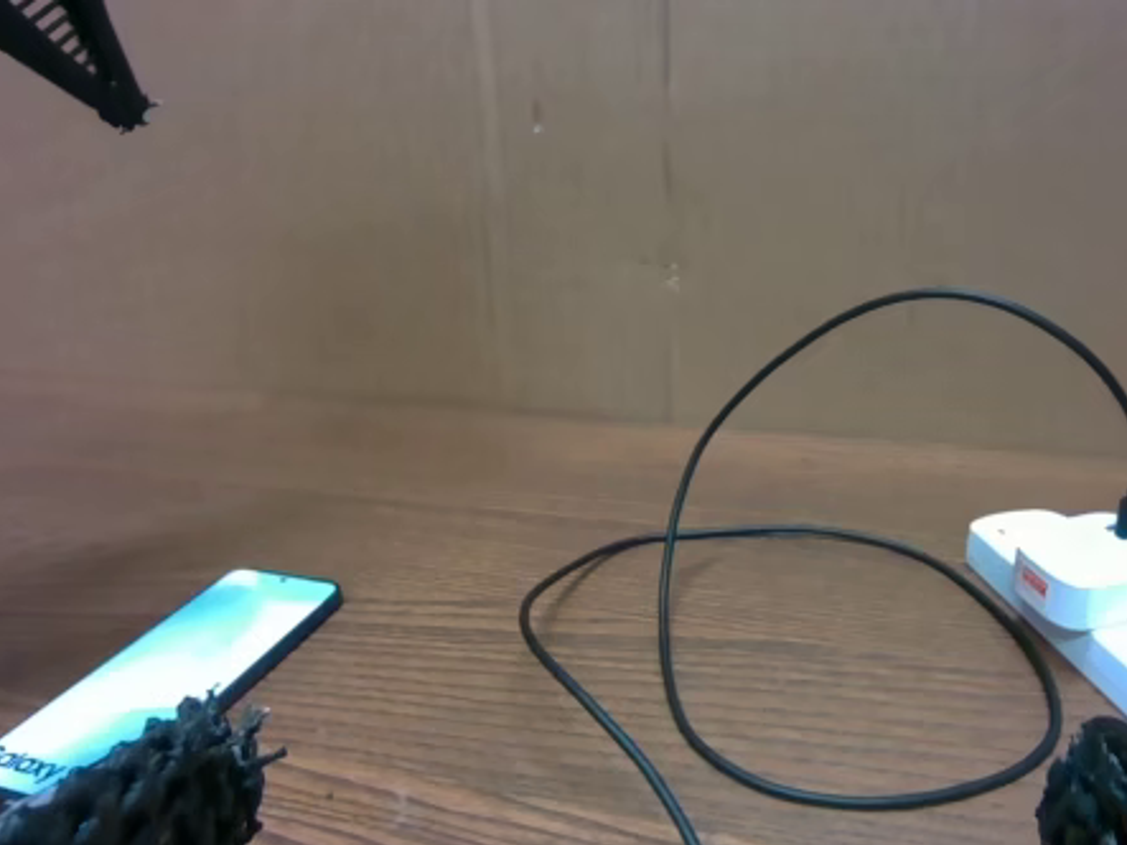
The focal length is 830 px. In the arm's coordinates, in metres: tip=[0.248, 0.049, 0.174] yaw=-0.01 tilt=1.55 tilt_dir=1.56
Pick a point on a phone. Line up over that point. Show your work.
Phone: at (217, 645)
Going straight down, the gripper lands: below the image
Error right in the image ≈ -0.229 m
Error up in the image ≈ 0.250 m
Image right, in the arm's axes = (cos(yaw), sin(yaw)) = (cos(-0.01), sin(-0.01)) = (1.000, -0.010)
Image up, in the arm's axes = (-sin(yaw), cos(yaw)) = (0.010, 1.000)
Move = error right * image right + error up * image up = -0.229 * (1.000, -0.010) + 0.250 * (0.010, 1.000) = (-0.227, 0.252) m
Target = tip + move = (0.248, 0.049) + (-0.227, 0.252) = (0.021, 0.301) m
Distance to move = sqrt((-0.227)^2 + 0.252^2) = 0.339 m
Lined up to begin with (within 0.02 m)? 0.339 >= 0.02, so no
